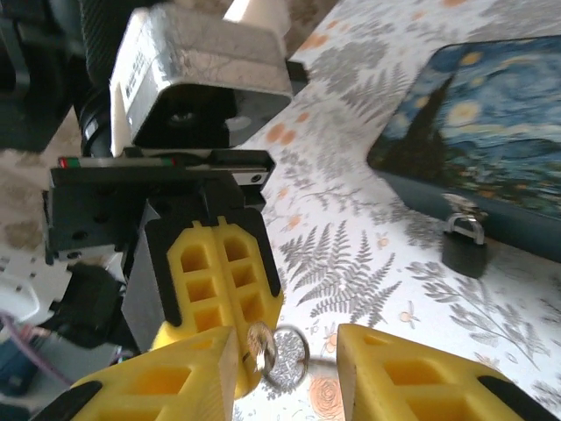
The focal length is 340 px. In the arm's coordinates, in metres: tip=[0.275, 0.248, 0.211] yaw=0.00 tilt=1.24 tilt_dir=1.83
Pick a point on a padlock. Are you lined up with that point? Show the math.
Padlock: at (465, 249)
Spot straight below the gripper: below the image
Error right in the image ≈ 0.037 m
Error up in the image ≈ 0.103 m
Image right, in the arm's axes = (cos(yaw), sin(yaw)) = (cos(0.00), sin(0.00)) = (1.000, 0.000)
Image up, in the arm's axes = (-sin(yaw), cos(yaw)) = (0.000, 1.000)
Move = error right × image right + error up × image up = 0.037 × (1.000, 0.000) + 0.103 × (0.000, 1.000) = (0.037, 0.103) m
Goal = tip + move = (0.275, 0.248) + (0.037, 0.103) = (0.312, 0.351) m
Distance to move = √(0.037² + 0.103²) = 0.109 m
Lined up (within 0.02 m)? 0.109 ≥ 0.02, so no
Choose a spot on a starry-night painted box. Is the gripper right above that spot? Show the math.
Starry-night painted box: at (472, 133)
Spot straight below the gripper: below the image
Error right in the image ≈ 0.074 m
Error up in the image ≈ 0.155 m
Image right, in the arm's axes = (cos(yaw), sin(yaw)) = (cos(0.00), sin(0.00)) = (1.000, 0.000)
Image up, in the arm's axes = (-sin(yaw), cos(yaw)) = (0.000, 1.000)
Move = error right × image right + error up × image up = 0.074 × (1.000, 0.000) + 0.155 × (0.000, 1.000) = (0.074, 0.155) m
Goal = tip + move = (0.275, 0.248) + (0.074, 0.155) = (0.349, 0.403) m
Distance to move = √(0.074² + 0.155²) = 0.172 m
Lined up (within 0.02 m)? 0.172 ≥ 0.02, so no
